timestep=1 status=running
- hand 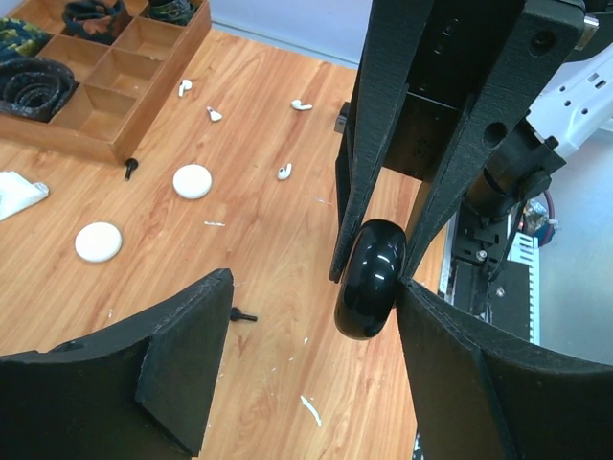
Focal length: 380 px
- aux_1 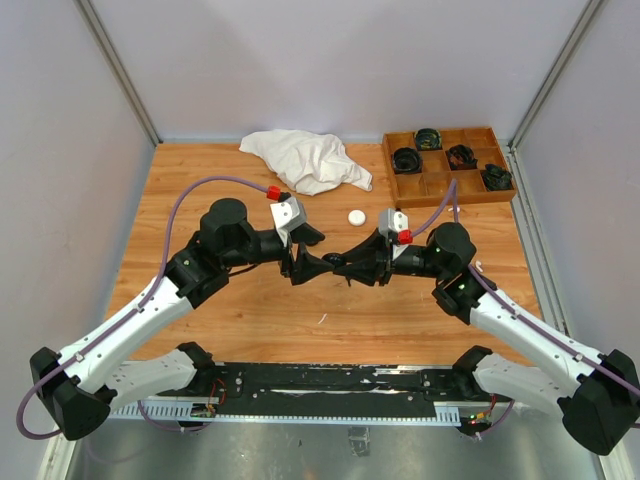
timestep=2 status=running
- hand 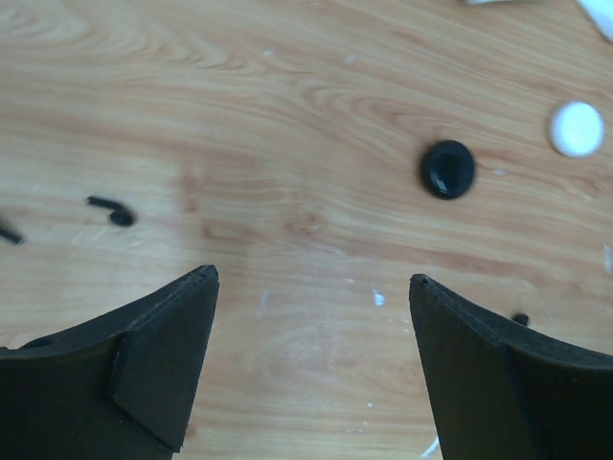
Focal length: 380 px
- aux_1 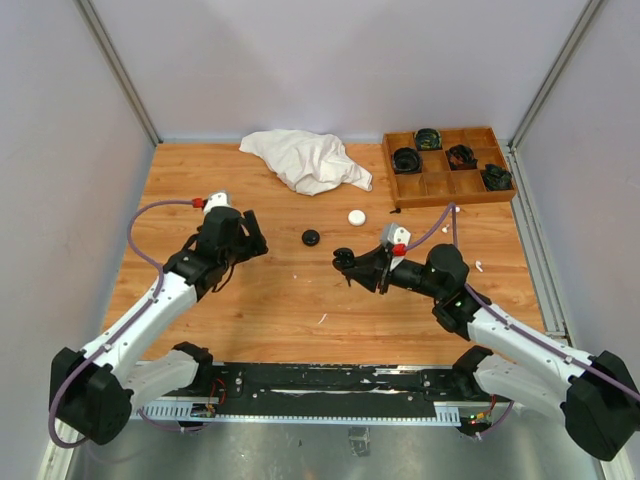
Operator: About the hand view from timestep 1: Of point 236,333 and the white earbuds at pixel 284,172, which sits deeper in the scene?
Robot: white earbuds at pixel 284,172
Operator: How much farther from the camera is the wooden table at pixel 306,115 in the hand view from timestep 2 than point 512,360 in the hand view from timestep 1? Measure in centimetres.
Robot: 21.8
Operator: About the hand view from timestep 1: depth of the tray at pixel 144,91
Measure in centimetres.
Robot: 51.5
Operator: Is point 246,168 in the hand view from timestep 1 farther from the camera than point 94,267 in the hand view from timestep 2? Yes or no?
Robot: Yes
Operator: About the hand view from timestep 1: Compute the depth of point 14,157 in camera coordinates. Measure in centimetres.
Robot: 49.5
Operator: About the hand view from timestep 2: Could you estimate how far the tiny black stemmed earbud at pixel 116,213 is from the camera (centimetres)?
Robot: 24.6
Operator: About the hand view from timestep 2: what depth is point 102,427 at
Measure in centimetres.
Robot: 7.4
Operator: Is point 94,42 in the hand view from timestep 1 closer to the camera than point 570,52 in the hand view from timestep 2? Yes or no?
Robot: No
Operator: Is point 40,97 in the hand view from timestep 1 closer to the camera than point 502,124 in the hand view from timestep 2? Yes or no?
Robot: No
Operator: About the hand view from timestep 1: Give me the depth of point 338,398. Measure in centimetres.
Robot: 39.2
